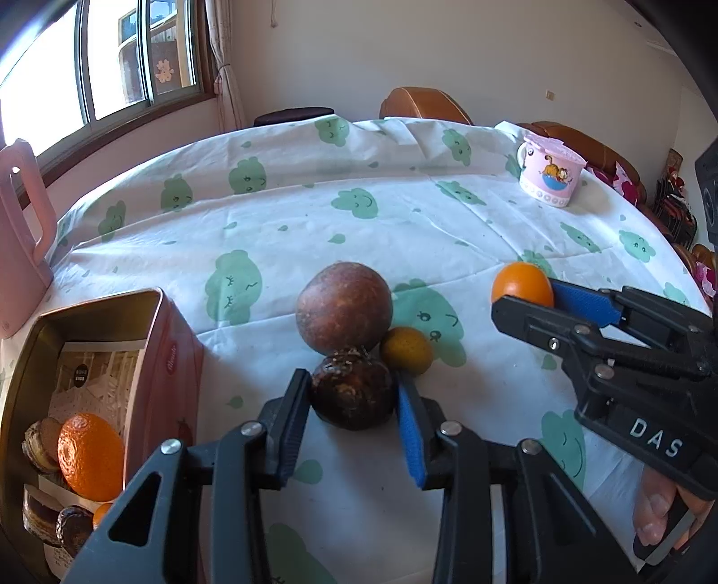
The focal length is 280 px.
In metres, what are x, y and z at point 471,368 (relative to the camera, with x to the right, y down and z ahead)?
(0.066, 0.033, 0.138)

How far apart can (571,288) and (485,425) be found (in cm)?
8.7

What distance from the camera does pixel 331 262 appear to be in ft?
0.635

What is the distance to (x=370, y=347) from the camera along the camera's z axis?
123mm

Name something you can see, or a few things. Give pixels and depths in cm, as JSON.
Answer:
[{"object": "open pink tin", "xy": [148, 315], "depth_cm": 12.7}, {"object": "small yellow citrus", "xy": [406, 350], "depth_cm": 12.4}, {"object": "large reddish-brown round fruit", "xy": [343, 308], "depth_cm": 11.3}]

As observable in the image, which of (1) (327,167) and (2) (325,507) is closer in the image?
(2) (325,507)

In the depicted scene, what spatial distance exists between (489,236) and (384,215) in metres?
0.099

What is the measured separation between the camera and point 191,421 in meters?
0.111

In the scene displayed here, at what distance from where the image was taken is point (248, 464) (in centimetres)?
6.2

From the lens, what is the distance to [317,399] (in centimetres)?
10.7

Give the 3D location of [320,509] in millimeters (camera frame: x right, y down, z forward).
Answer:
(-13, 85, 92)

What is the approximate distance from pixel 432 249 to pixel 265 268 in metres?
0.127

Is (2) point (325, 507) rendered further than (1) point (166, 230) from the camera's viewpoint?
No

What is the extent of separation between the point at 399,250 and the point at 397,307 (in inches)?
2.27

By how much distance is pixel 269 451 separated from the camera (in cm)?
7.0

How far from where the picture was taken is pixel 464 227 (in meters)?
0.228

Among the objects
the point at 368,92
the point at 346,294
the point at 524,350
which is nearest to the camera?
the point at 346,294

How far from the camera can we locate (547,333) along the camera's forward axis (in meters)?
0.089
